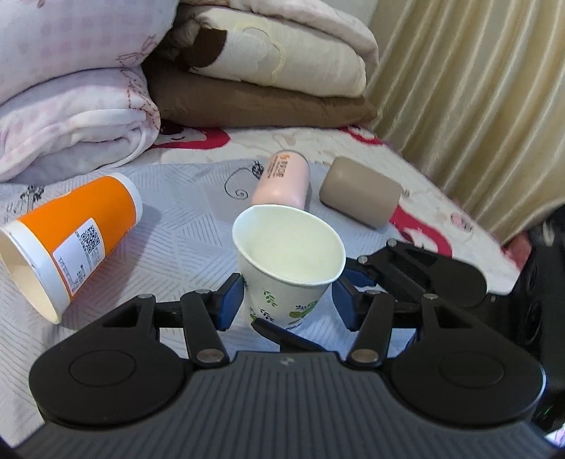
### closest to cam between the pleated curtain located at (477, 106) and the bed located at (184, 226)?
The bed

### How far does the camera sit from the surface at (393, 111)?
108.4cm

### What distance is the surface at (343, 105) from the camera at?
67.6cm

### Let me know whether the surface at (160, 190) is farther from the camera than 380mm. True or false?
False

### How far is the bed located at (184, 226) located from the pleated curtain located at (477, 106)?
101.1cm

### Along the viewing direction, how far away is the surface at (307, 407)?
4.4cm

